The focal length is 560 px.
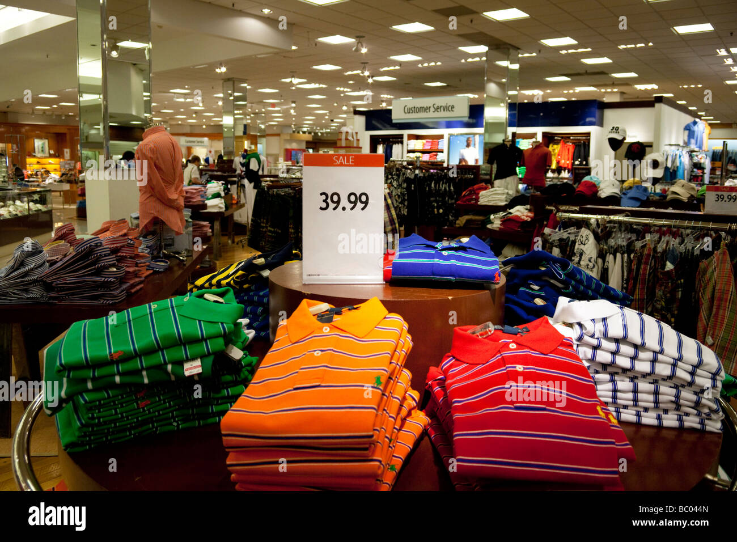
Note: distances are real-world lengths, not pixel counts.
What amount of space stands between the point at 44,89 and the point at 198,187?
11402 mm

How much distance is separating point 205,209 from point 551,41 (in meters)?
7.16

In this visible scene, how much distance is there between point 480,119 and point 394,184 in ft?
32.7

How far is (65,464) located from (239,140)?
1600 centimetres

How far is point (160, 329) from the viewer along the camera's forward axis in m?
1.20

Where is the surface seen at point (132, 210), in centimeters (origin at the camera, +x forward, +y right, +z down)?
(600, -253, -65)

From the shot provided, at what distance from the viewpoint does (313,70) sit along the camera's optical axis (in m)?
13.7

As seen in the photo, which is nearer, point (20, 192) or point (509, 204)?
point (509, 204)

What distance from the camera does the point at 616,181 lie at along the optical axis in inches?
241

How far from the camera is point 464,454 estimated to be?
1.02m

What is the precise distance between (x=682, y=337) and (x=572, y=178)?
47.5ft

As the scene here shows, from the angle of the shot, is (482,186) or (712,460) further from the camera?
(482,186)

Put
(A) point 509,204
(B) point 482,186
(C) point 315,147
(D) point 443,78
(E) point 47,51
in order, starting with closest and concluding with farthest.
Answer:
(A) point 509,204 → (B) point 482,186 → (E) point 47,51 → (D) point 443,78 → (C) point 315,147

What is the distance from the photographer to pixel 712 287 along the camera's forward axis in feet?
9.64

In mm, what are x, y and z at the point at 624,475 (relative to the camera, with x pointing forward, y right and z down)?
(1179, 540, 432)

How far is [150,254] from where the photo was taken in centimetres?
390

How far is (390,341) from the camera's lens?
1.22 meters

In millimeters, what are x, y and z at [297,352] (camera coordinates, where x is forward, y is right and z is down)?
(1188, -151, 174)

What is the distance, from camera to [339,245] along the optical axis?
1.85 metres

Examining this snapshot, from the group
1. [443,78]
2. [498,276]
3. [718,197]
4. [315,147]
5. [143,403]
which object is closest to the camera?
[143,403]

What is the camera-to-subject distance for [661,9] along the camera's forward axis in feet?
26.7

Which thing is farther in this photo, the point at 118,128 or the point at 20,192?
the point at 20,192
